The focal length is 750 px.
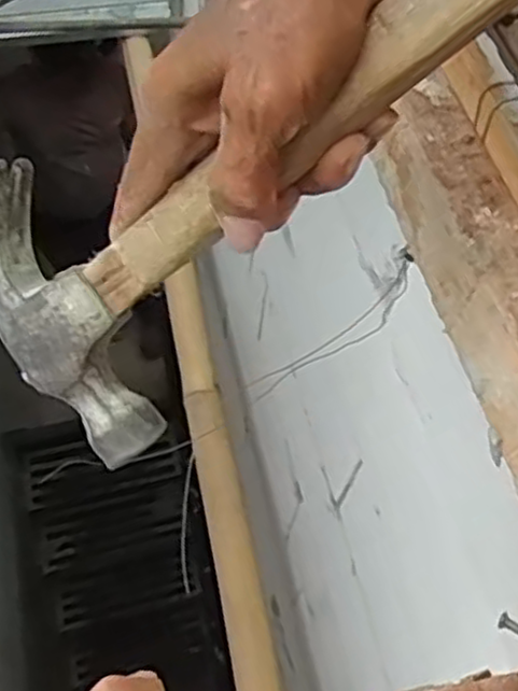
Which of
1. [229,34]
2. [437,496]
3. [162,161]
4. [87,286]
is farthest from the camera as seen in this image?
[437,496]

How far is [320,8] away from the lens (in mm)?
232

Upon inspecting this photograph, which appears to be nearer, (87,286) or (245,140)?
(245,140)

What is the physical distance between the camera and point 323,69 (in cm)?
24.0

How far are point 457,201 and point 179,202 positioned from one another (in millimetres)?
144

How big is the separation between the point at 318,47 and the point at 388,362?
1.536 ft

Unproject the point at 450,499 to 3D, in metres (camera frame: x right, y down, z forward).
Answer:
(0.159, 0.125, 0.638)

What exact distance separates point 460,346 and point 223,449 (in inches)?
43.53

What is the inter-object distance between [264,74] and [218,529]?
127.3cm

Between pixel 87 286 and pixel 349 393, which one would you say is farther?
pixel 349 393

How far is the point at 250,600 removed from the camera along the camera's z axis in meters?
1.379

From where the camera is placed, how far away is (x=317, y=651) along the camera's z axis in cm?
138.2

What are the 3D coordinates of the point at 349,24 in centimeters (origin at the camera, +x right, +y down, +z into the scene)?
(3.1, -11.0, 24.3)

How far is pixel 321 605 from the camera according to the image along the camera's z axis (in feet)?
4.249

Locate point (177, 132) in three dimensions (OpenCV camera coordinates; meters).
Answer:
(-0.030, -0.077, 0.264)

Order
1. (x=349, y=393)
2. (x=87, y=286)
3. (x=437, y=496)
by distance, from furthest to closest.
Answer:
1. (x=349, y=393)
2. (x=437, y=496)
3. (x=87, y=286)

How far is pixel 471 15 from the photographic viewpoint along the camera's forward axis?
0.787ft

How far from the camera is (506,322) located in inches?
12.68

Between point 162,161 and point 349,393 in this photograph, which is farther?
point 349,393

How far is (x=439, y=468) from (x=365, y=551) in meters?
0.303

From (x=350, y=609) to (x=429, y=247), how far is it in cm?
83.0

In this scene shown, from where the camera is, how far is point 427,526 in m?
0.702

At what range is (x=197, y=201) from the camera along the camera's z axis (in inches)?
11.07
